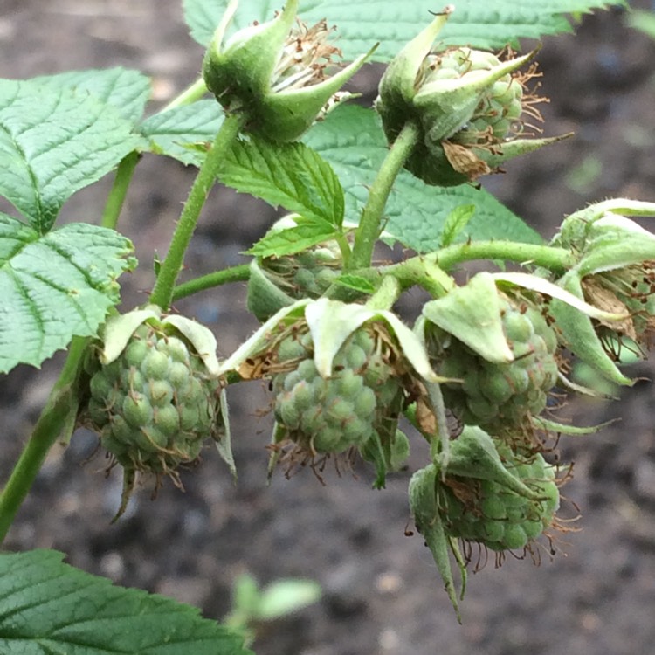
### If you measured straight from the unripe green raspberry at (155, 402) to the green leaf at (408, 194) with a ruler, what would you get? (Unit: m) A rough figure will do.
about 0.05 meters

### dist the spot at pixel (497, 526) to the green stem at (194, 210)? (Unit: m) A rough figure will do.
about 0.04 meters

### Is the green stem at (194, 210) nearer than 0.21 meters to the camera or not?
yes

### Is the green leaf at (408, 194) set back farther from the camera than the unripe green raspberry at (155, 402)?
yes

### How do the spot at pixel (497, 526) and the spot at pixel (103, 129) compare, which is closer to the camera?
the spot at pixel (497, 526)

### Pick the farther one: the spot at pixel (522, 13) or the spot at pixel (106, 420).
the spot at pixel (522, 13)

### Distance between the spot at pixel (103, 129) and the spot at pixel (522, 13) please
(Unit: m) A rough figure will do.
about 0.06 meters

